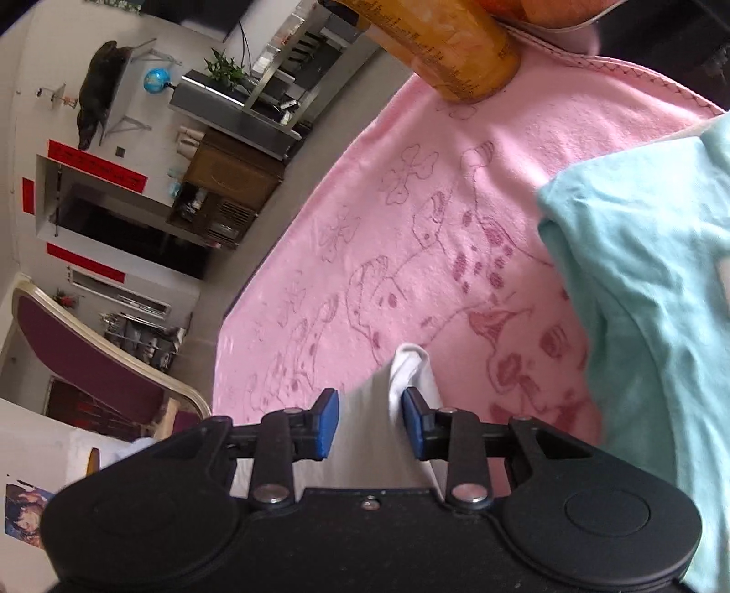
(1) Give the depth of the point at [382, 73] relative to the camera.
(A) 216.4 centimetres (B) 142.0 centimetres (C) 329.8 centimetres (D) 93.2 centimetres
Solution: (B) 142.0 centimetres
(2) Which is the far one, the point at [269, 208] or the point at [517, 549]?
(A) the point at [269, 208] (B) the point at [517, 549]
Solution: (A) the point at [269, 208]
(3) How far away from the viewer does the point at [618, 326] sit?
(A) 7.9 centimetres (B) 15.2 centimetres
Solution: (A) 7.9 centimetres
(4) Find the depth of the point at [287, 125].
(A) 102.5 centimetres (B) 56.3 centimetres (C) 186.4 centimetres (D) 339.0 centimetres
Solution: (C) 186.4 centimetres
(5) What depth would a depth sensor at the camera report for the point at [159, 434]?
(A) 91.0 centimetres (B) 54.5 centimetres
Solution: (B) 54.5 centimetres
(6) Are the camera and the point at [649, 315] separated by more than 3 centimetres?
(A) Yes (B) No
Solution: (A) Yes
